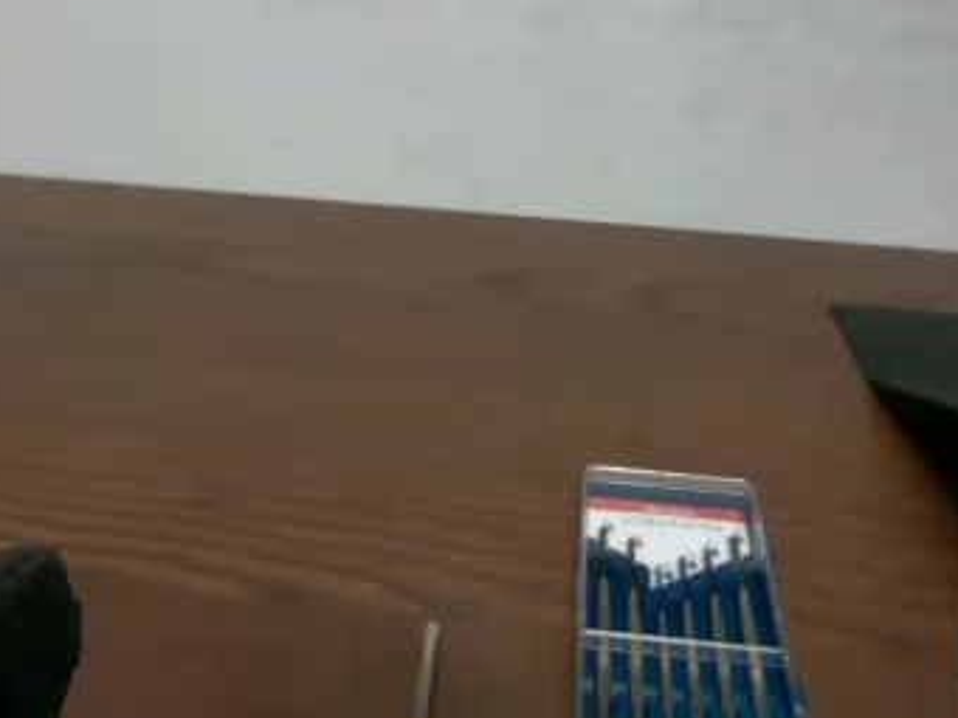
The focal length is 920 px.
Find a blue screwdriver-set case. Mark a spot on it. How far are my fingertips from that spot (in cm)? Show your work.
Where the fingertips would meet: at (516, 604), depth ≈ 9.5 cm
Blue screwdriver-set case: at (691, 702), depth ≈ 28.0 cm
Ahead = object depth − fingertip depth = 28.0 − 9.5 = 18.5 cm
Right of the fingertips ≈ 5.2 cm
Down from the fingertips ≈ 9.6 cm
Total distance = √(ahead² + right² + down²) = √(18.5² + 5.2² + 9.6²) = 21.5 cm
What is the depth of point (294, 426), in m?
0.415
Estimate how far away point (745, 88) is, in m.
0.579
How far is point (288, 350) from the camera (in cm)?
47.1
